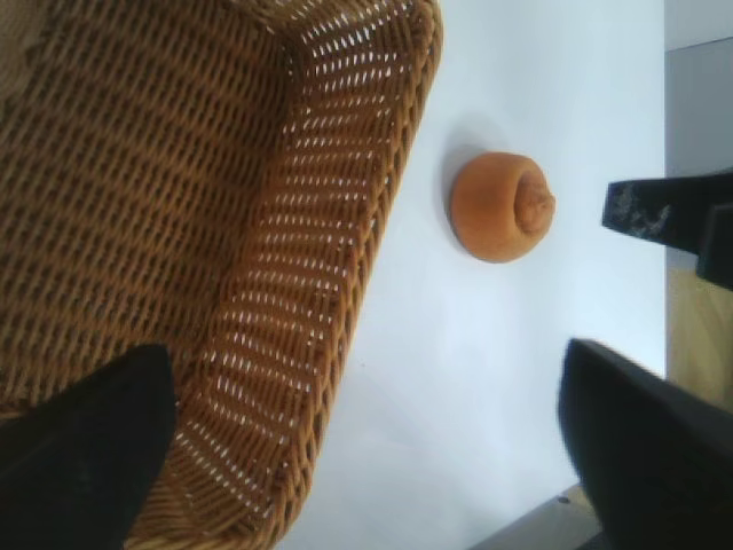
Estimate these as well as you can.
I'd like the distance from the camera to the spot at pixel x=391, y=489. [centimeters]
The depth is 42.0 cm.

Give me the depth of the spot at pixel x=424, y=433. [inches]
17.3 in from the camera.

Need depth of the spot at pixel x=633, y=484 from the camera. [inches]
Close to 3.5 in.

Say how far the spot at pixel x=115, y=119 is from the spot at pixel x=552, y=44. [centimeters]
Around 39.0 cm.

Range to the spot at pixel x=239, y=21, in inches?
It's about 12.2 in away.

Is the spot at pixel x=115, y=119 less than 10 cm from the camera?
No.

